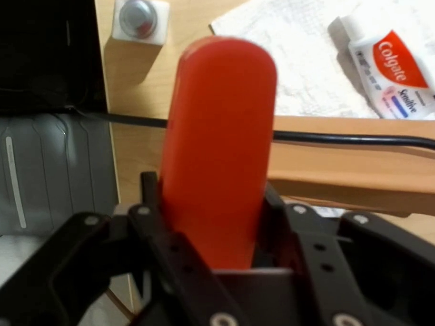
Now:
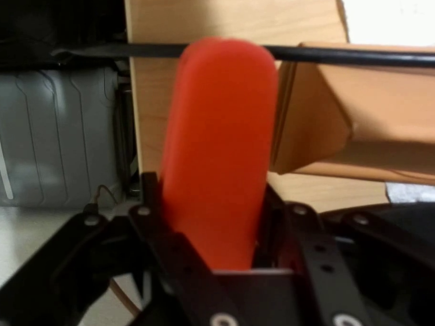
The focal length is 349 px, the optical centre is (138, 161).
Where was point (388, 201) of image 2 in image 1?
hidden
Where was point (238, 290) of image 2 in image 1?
on the gripper
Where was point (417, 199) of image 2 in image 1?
hidden
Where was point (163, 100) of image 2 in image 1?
[131, 148]
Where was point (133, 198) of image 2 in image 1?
hidden
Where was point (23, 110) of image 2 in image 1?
[37, 148]
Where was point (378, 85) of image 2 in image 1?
hidden
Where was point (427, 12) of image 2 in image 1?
[294, 94]
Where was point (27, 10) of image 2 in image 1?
[44, 65]
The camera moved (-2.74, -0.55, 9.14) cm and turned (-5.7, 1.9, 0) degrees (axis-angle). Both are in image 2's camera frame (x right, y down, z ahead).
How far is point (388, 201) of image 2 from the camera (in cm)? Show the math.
In image 1: hidden, so can't triangulate
Depth by eye ≈ 19.8 cm
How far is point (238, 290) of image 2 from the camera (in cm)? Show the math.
In image 1: it moves with the camera, so can't triangulate
Depth by eye ≈ 9.0 cm
